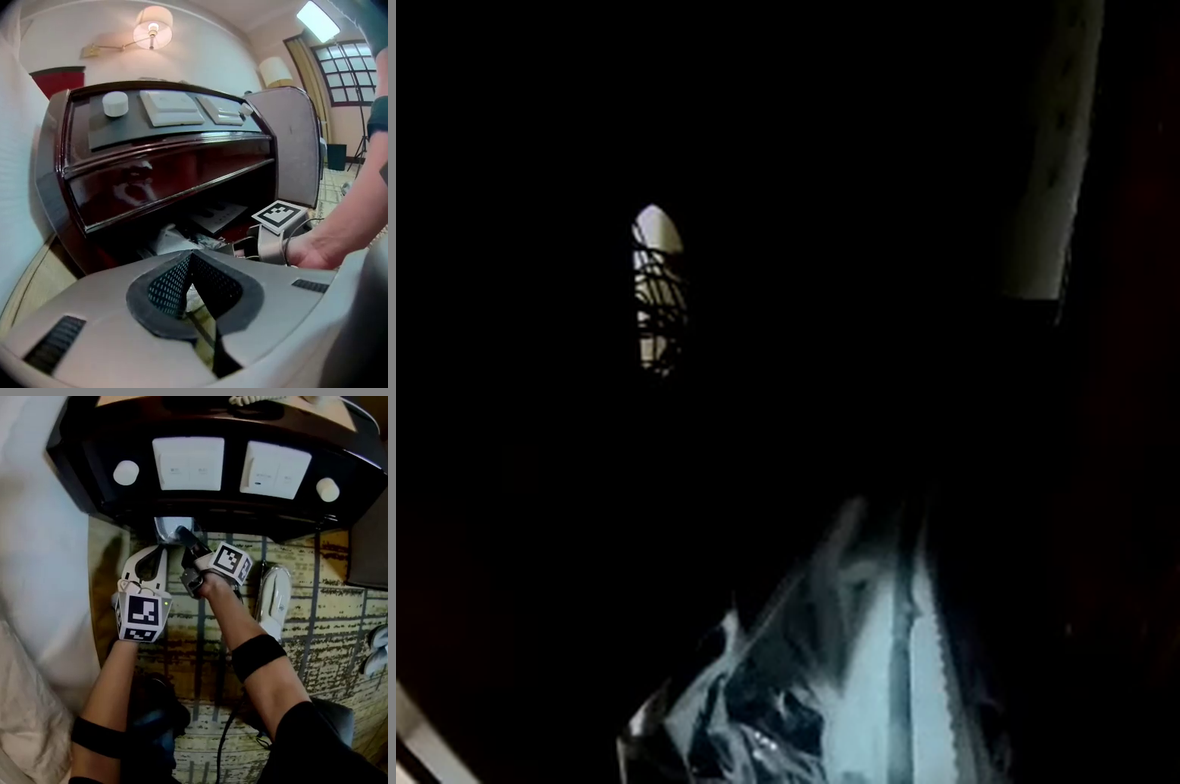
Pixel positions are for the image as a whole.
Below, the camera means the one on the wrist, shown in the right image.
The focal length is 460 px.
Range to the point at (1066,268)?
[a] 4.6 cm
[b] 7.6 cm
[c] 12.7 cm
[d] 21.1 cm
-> [c] 12.7 cm
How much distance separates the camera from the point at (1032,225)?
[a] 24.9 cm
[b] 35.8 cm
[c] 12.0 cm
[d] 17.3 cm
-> [d] 17.3 cm
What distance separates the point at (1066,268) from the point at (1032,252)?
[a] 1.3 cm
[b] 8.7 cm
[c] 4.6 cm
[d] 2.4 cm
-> [c] 4.6 cm
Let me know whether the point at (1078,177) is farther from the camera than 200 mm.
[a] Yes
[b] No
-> [b] No
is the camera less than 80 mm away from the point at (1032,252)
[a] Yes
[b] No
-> [b] No
